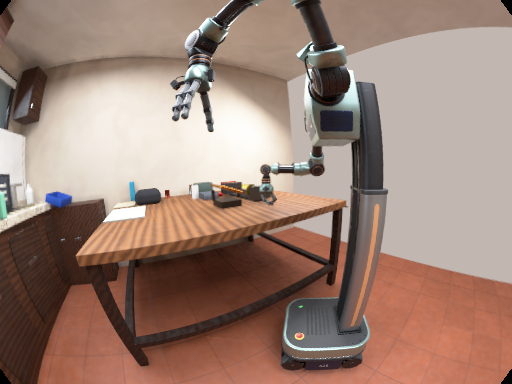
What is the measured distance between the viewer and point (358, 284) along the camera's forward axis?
0.64m

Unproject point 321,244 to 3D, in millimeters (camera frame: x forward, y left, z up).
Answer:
(2368, -888, -712)

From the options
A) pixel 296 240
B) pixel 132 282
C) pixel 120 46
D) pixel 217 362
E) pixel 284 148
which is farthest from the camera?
pixel 284 148

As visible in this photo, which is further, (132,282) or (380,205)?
(132,282)

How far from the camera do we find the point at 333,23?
1.26m

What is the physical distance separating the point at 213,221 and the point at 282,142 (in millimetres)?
2208

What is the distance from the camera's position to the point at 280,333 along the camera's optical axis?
0.98m

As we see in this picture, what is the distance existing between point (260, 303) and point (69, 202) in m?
2.08

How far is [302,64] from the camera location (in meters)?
2.25

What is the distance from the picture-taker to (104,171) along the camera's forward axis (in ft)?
5.20

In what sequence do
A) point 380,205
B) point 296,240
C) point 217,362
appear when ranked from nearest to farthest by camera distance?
point 380,205, point 217,362, point 296,240

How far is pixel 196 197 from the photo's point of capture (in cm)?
179.3

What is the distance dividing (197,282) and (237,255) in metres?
0.69

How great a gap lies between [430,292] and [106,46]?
4044 millimetres

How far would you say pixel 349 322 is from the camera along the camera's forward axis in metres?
0.67

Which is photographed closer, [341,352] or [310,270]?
[341,352]

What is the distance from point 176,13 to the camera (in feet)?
3.44

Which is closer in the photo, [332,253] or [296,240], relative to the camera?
[332,253]

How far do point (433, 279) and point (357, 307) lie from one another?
1374mm

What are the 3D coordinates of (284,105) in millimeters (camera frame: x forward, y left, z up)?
(2839, -470, 1425)

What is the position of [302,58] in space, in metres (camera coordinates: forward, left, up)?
(0.674, -0.209, 0.599)

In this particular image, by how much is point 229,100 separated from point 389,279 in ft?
9.26

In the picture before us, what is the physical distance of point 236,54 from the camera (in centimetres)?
197.4
